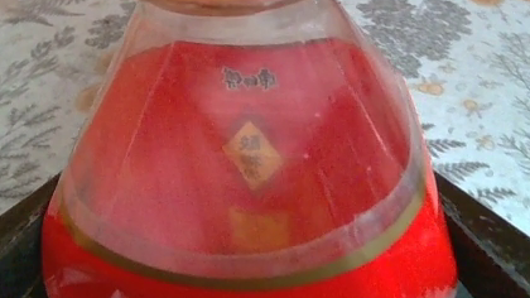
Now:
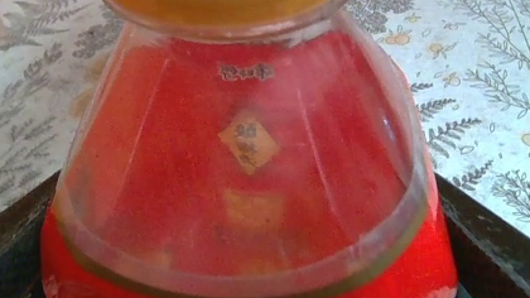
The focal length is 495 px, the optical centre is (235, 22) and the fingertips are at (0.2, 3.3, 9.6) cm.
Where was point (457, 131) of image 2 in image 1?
[489, 200]
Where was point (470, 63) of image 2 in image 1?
[505, 128]
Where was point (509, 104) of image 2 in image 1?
out of view
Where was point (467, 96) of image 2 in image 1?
[501, 164]
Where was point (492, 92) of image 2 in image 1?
[528, 164]
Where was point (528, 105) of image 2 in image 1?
out of view
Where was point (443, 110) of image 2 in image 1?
[475, 174]
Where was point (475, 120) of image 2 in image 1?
[508, 191]
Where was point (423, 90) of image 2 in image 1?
[455, 148]
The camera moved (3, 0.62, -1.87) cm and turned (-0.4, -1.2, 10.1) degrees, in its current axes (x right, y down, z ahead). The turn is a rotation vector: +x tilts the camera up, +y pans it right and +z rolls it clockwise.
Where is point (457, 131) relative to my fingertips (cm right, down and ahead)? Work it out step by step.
Same point in image 1: (489, 200)
Lens distortion: small
With the camera's turn undone = (489, 200) rotated by (0.4, 1.2, -10.1) degrees = (529, 150)
Parallax in x = 529 - 457 = 72 px
Pixels from centre = 529 - 235 = 294 px
Depth = (focal length · move right - pixels from centre · move ahead) / parallax = (495 · 3 - 294 · (-1.87)) / 72 = (1485 - (-549.78)) / 72 = 2034.78 / 72 = 28.3 cm
Right of the camera ≈ 12.8 cm
Down from the camera ≈ 6.3 cm
From the fingertips = (right, down, depth) - fingertips = (12.8, 6.3, 28.3) - (0.2, 3.3, 9.6) = (12.6, 3.0, 18.7) cm
Between the fingers? no
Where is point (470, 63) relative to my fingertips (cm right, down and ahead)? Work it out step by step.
Same point in image 1: (505, 128)
Lens distortion: small
With the camera's turn undone = (505, 128) rotated by (0.4, 1.2, -10.1) degrees = (533, 75)
Parallax in x = 533 - 470 = 63 px
Pixels from centre = 533 - 235 = 298 px
Depth = (focal length · move right - pixels from centre · move ahead) / parallax = (495 · 3 - 298 · (-1.87)) / 63 = (1485 - (-557.26)) / 63 = 2042.26 / 63 = 32.4 cm
Right of the camera = (x - centre x) · depth / focal length = (470 - 235) · 32.4 / 495 = 15.4 cm
Down from the camera = (y - centre y) · depth / focal length = (63 - 22) · 32.4 / 495 = 2.7 cm
From the fingertips = (right, down, depth) - fingertips = (15.4, 2.7, 32.4) - (0.2, 3.3, 9.6) = (15.2, -0.6, 22.8) cm
Between the fingers? no
